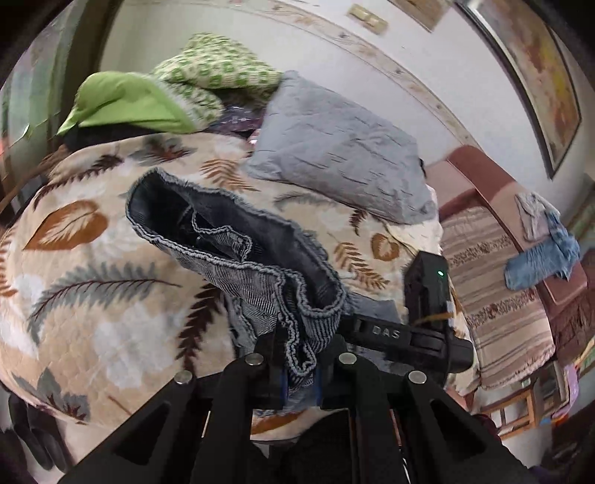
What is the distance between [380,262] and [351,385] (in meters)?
0.556

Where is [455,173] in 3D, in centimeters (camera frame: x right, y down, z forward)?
(85.5, -44.4, 95.1)

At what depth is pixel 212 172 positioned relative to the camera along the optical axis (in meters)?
0.477

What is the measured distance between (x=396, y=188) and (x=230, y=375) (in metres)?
0.723

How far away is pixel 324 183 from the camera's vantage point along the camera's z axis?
0.619 meters

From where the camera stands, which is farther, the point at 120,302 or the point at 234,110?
the point at 234,110

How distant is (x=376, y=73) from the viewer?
0.725 metres

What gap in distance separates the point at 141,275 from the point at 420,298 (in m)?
0.334

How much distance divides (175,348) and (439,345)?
27.2 centimetres

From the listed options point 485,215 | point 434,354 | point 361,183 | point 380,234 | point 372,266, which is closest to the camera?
point 434,354

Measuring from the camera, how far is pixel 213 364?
0.780ft

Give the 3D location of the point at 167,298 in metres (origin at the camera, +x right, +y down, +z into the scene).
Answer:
(-0.166, 0.054, 0.259)

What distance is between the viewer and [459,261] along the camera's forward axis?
0.752 metres

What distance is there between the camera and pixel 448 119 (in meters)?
0.867

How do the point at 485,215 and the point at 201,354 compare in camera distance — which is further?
the point at 485,215

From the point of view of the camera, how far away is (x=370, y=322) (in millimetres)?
165

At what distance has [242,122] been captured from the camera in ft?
2.114

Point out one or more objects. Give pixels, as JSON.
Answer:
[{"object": "beige leaf-print quilt", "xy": [92, 283]}, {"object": "leaf-print blanket", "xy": [92, 261]}, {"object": "pale wall", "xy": [237, 26]}, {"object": "jeans", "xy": [237, 242]}]
